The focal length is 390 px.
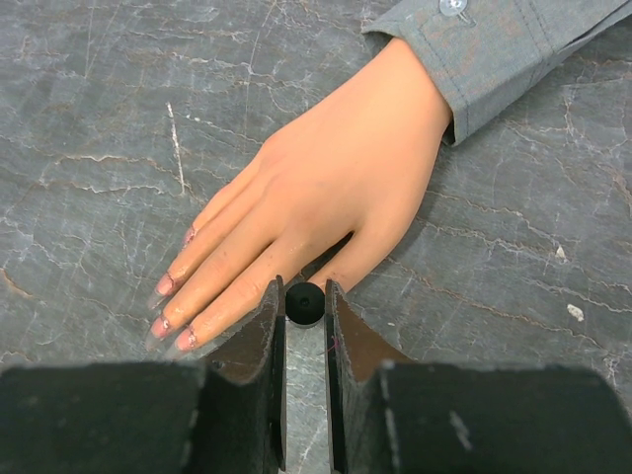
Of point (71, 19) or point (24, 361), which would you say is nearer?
point (24, 361)

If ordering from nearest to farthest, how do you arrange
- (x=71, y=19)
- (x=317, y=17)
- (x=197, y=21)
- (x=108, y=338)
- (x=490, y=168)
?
1. (x=490, y=168)
2. (x=108, y=338)
3. (x=317, y=17)
4. (x=197, y=21)
5. (x=71, y=19)

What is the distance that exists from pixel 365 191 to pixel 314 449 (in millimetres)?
122

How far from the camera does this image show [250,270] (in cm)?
18.2

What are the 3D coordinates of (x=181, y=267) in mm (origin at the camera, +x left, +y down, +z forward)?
(69, 15, 201)

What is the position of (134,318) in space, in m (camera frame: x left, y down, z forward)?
(0.101, 0.045, 0.216)

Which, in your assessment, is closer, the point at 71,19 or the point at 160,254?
the point at 160,254

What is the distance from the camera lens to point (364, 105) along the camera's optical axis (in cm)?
17.7

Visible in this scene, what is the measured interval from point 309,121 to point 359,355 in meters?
0.138

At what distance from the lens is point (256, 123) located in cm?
22.9

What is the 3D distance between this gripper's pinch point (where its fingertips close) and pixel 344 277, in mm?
33

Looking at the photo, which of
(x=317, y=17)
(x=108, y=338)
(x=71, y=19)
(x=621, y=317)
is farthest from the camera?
(x=71, y=19)

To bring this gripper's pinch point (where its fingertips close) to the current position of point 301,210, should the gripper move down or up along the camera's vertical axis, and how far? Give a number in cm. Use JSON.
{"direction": "up", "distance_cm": 3.3}

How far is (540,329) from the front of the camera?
171 millimetres

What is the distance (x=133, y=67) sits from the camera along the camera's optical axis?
0.262 meters

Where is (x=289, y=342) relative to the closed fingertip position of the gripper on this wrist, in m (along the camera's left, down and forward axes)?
(0.010, 0.031, 0.044)

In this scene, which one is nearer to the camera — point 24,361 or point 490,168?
point 490,168

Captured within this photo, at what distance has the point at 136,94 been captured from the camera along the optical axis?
0.256m

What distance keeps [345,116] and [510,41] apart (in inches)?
2.97

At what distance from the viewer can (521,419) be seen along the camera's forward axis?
0.032m

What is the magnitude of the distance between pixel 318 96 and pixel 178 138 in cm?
9.1

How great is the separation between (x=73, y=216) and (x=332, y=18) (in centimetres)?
20.4

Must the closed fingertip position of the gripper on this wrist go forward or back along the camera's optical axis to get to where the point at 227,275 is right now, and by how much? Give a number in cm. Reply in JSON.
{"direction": "forward", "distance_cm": 3.6}

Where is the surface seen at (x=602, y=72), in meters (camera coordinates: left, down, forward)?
(-0.145, -0.083, 0.192)

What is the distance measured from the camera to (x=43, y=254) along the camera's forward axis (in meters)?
0.241

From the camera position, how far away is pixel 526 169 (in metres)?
0.189

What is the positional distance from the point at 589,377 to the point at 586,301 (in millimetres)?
166
